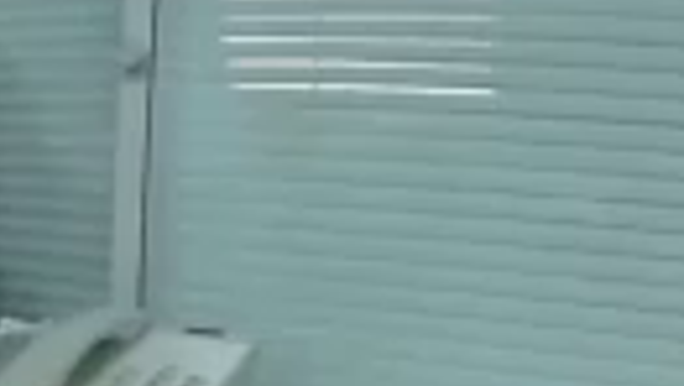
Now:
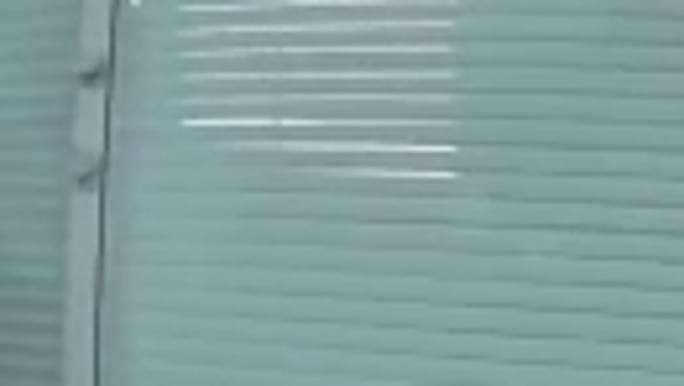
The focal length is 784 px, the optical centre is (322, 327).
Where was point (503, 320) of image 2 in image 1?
[536, 226]
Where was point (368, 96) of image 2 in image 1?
[412, 7]
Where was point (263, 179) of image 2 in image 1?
[308, 85]
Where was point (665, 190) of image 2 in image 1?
out of view
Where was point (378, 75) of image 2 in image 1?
out of view
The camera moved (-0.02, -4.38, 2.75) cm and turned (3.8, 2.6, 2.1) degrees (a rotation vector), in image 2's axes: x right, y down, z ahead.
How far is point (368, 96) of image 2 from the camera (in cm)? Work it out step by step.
Same point in image 1: (412, 7)
Lens distortion: too large to triangulate
Estimated depth ≈ 66.8 cm
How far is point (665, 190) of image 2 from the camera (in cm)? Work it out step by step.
Same point in image 1: out of view, so can't triangulate
Estimated depth ≈ 61.4 cm
